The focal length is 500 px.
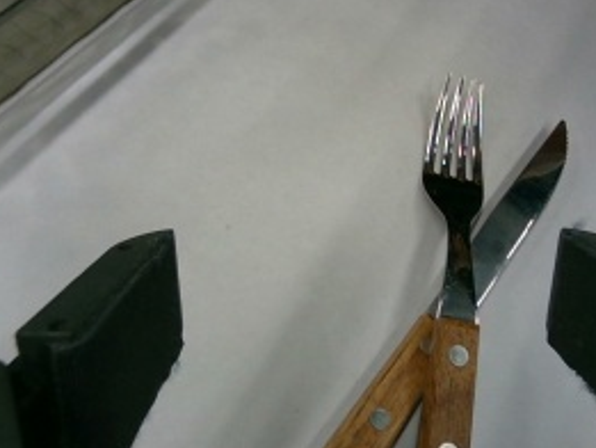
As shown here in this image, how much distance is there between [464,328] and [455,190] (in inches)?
2.37

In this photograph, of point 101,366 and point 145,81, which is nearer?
point 101,366

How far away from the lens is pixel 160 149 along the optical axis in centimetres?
19.0

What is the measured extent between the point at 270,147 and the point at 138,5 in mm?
93

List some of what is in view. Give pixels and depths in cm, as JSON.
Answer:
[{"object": "riveted handles", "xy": [437, 387], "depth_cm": 13.9}]

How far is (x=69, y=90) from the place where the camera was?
199 millimetres

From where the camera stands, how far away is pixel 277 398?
15.3cm

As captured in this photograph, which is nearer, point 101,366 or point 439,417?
point 101,366

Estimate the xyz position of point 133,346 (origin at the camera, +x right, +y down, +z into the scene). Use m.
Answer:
(-0.026, 0.020, 0.081)

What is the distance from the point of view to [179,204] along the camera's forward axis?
0.181 metres

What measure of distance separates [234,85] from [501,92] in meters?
0.116

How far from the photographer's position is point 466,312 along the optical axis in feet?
0.495

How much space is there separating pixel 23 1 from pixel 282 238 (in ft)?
0.395

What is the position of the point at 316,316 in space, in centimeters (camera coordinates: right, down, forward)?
(0.6, 3.1, 16.5)

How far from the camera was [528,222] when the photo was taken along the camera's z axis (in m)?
0.183

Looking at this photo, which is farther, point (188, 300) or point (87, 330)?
point (188, 300)

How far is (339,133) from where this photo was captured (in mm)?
198

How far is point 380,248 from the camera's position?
177 millimetres
